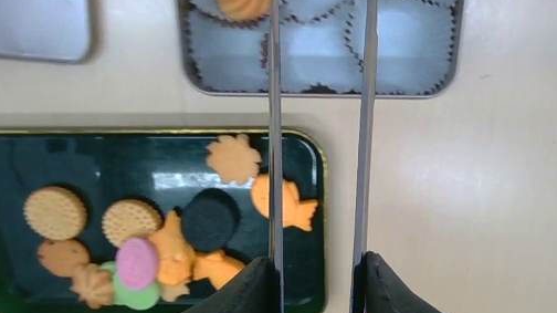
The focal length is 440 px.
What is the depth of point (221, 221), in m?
0.36
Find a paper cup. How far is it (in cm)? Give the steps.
Position in the image: (227, 51)
Opposite edges: (190, 51), (261, 51)
Size in the image = 261 - 190 = 71 px
True size ≈ 4.8 cm
Depth = focal length × true size / size in the image = 440 × 4.8 / 71 = 29.7 cm
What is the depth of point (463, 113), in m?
0.35
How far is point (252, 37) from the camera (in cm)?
30.4
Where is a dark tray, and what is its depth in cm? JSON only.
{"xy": [158, 166], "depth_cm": 36.2}
